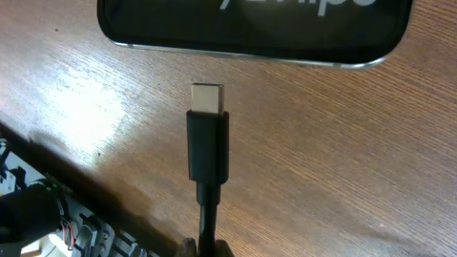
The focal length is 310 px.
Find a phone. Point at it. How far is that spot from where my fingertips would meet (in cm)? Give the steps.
Where the fingertips would meet: pixel (208, 254), depth ~ 9.5 cm
Phone: pixel (312, 16), depth ~ 6.2 cm
Ahead = object depth - fingertip depth = 6.2 - 9.5 = -3.3 cm
Right of the fingertips ~ 2.1 cm
Down from the fingertips ~ -6.0 cm
Straight-line distance = sqrt(ahead**2 + right**2 + down**2) = sqrt((-3.3)**2 + 2.1**2 + (-6.0)**2) = 7.2 cm
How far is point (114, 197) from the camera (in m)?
0.374
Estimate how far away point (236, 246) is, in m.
0.315
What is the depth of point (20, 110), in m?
0.417
